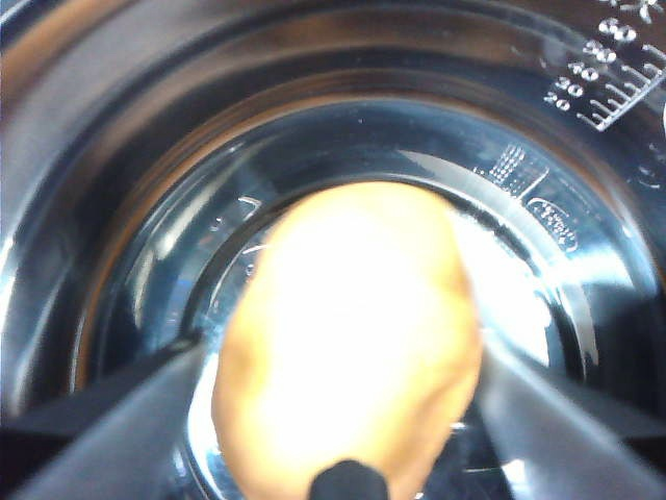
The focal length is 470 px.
How much do the fingers need to go left or right to get in line with the pot at column 95, row 156 (inches)? No need to be exact.
3 inches to the left
The distance from the gripper fingertips to the potato at column 349, row 333 is what (inches)? No need to be exact.
2 inches
What's the image-vertical offset of the pot at column 95, row 156 from the gripper's line in the wrist camera (inches)? No need to be exact.
2 inches up
From the camera, how far is the pot at column 95, row 156 (inches)? No need to be exact.
5 inches
